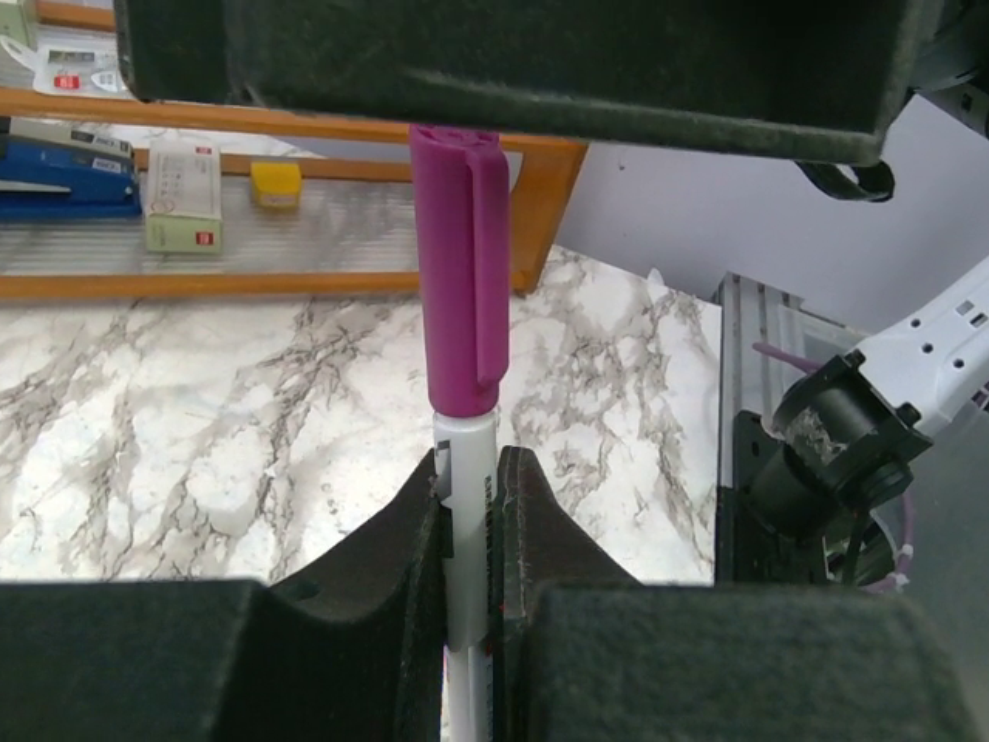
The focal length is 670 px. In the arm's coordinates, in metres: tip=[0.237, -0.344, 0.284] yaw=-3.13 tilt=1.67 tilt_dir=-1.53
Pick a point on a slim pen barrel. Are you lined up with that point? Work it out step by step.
Slim pen barrel: at (469, 501)
Where the gripper would land, going straight down: below the picture
Gap right in the picture ≈ -0.007 m
Gap up in the picture ≈ -0.032 m, ignoring height (the point only appears above the landing spot because of the viewpoint)
Picture right, in the arm's axes = (cos(yaw), sin(yaw)) = (cos(-3.13), sin(-3.13)) = (-1.000, -0.012)
Picture up, in the arm's axes = (-sin(yaw), cos(yaw)) = (0.012, -1.000)
Move = gap right × picture right + gap up × picture up = -0.007 × (-1.000, -0.012) + (-0.032) × (0.012, -1.000) = (0.007, 0.032) m
New position = tip + move = (0.237, -0.344) + (0.007, 0.032) = (0.244, -0.312) m
Distance to move = √(0.007² + 0.032²) = 0.033 m
Lined up (within 0.02 m)? 0.033 ≥ 0.02, so no
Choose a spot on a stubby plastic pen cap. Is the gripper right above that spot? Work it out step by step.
Stubby plastic pen cap: at (464, 279)
Where the gripper would land, going straight down: below the picture
Gap right in the picture ≈ -0.015 m
Gap up in the picture ≈ -0.020 m, ignoring height (the point only appears above the landing spot because of the viewpoint)
Picture right, in the arm's axes = (cos(yaw), sin(yaw)) = (cos(-3.13), sin(-3.13)) = (-1.000, -0.012)
Picture up, in the arm's axes = (-sin(yaw), cos(yaw)) = (0.012, -1.000)
Move = gap right × picture right + gap up × picture up = -0.015 × (-1.000, -0.012) + (-0.020) × (0.012, -1.000) = (0.015, 0.020) m
New position = tip + move = (0.237, -0.344) + (0.015, 0.020) = (0.252, -0.324) m
Distance to move = √(0.015² + 0.020²) = 0.025 m
Lined up (within 0.02 m)? 0.025 ≥ 0.02, so no
